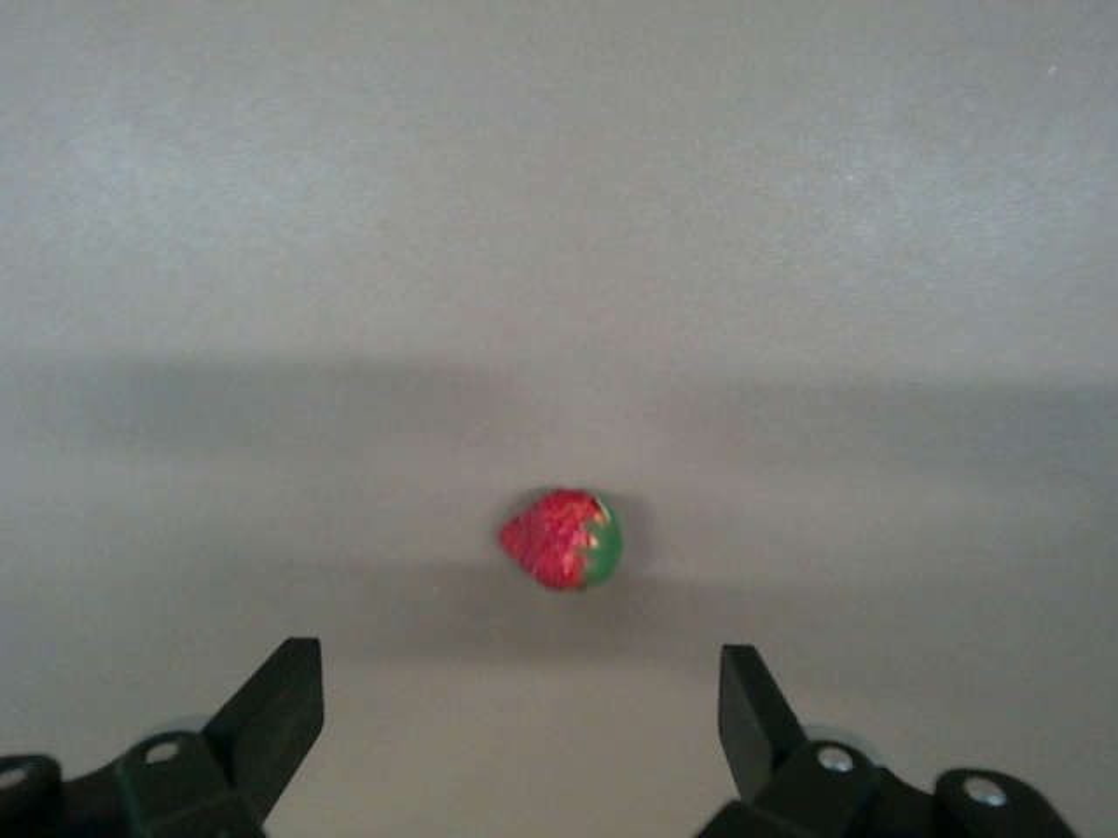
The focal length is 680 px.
How wide is the strawberry, for grasping purposes? In cm, please. Answer in JSON.
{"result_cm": 3}
How far back from the lens is the strawberry? In cm, please. Answer in JSON.
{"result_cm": 20}
